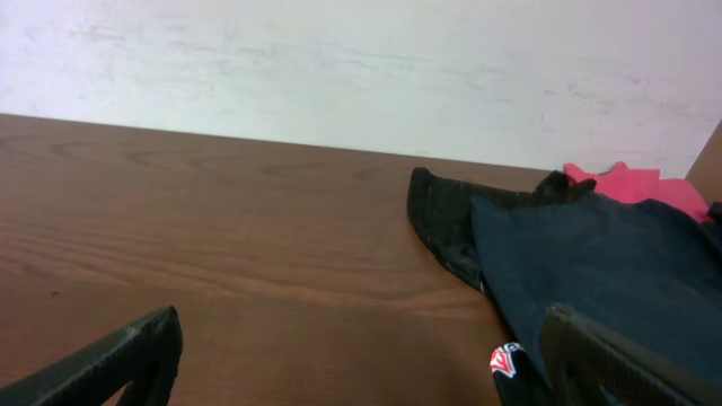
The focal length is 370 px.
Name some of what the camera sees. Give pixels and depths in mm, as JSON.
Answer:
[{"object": "red-and-white tag", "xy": [507, 361], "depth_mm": 282}]

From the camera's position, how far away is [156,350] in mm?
84

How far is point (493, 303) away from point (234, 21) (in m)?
0.497

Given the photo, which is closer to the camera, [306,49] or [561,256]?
[561,256]

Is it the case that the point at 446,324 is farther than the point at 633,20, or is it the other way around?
the point at 633,20

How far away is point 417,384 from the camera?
26.5 cm

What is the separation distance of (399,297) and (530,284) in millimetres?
117

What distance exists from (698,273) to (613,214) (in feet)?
0.324

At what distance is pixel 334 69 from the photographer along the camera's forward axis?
54.5 cm

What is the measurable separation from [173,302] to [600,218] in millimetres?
473

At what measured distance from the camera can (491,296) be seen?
343mm

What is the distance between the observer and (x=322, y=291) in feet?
1.101

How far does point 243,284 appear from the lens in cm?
33.3

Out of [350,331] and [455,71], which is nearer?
[350,331]

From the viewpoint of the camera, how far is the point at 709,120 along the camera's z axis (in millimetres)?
559

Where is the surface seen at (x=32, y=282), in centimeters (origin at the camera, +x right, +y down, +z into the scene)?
(-27.8, 6.9, 31.0)

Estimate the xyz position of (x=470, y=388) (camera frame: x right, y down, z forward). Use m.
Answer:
(0.083, 0.137, 0.267)

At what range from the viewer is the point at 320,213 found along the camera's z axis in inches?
17.47
